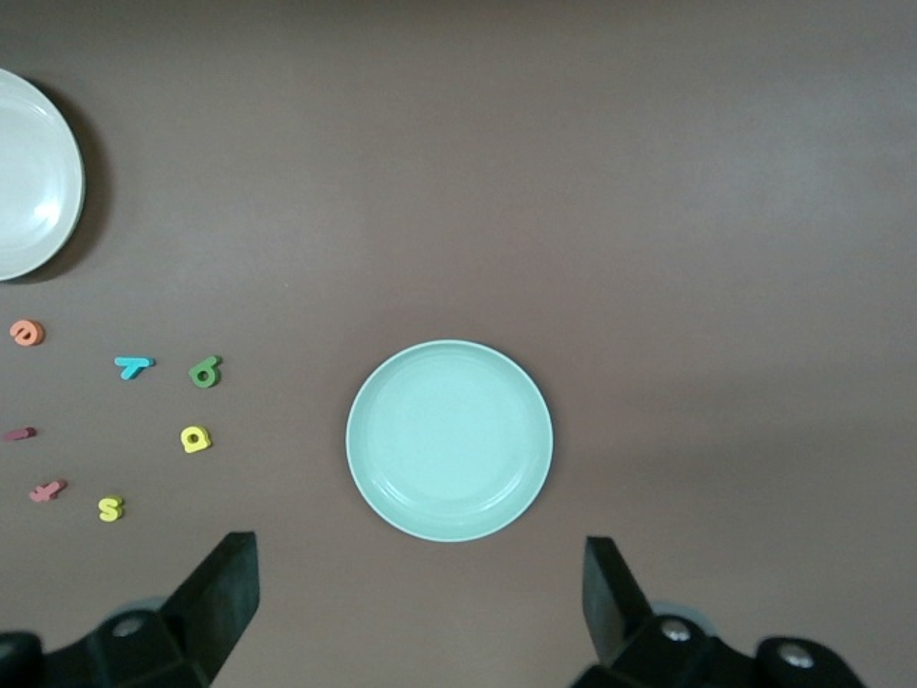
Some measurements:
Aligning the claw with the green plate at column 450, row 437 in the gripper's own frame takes 0.3 cm to the right and 7.6 cm down.
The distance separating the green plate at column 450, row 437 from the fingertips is 38.9 cm.
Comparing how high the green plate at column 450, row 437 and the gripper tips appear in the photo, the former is higher.
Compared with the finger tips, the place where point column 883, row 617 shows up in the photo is lower.
